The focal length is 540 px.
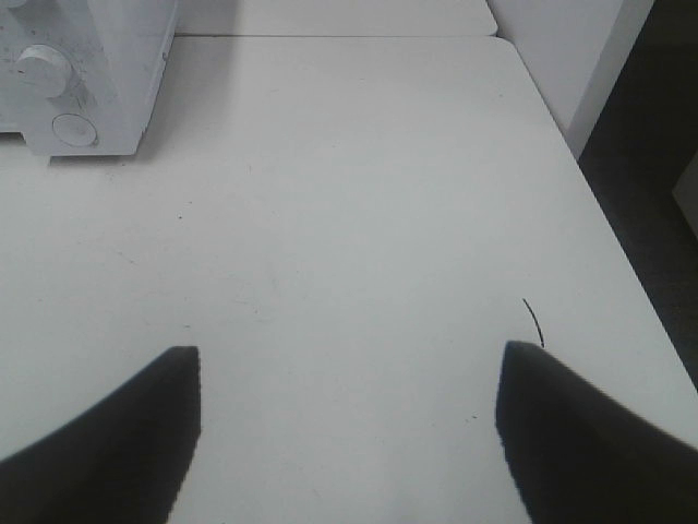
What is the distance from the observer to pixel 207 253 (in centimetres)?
45.4

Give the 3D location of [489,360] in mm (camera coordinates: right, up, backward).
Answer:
(102, -88, -400)

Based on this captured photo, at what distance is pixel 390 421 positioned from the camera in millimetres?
365

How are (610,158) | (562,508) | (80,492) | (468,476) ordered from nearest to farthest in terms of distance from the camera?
1. (80,492)
2. (562,508)
3. (468,476)
4. (610,158)

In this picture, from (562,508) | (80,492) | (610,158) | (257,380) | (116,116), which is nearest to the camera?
(80,492)

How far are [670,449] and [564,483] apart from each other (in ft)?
0.066

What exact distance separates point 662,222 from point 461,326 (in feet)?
4.523

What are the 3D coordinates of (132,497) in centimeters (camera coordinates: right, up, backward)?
(-3.3, -4.0, -8.5)

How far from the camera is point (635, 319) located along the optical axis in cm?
43.1

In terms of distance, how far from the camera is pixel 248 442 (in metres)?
0.353

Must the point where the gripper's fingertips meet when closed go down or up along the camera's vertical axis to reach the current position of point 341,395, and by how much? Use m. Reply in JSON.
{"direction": "down", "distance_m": 0.075}

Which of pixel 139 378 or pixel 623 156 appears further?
pixel 623 156

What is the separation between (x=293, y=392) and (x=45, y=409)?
0.534 feet

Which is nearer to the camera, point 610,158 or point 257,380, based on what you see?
point 257,380

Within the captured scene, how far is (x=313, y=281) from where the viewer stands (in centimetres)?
44.0

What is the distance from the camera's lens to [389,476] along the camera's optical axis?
0.342m

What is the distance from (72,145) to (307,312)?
0.268 m

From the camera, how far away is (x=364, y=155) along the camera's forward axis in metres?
0.547

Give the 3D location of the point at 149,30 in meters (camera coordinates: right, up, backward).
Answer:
(-0.202, 0.214, -0.556)

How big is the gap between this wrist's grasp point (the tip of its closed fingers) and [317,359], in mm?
279

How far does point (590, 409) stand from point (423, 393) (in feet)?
0.994

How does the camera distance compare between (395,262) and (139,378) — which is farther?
(395,262)

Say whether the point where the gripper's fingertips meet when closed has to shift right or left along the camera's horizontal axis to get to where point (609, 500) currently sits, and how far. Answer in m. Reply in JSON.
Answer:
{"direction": "right", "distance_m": 0.036}

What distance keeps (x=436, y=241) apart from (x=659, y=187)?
144.6 centimetres

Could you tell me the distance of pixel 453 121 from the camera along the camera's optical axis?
591 millimetres

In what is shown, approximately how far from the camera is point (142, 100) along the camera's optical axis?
0.520m

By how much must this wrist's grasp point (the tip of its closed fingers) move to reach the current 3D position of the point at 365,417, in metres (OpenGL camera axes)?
(0.011, -0.087, -0.246)
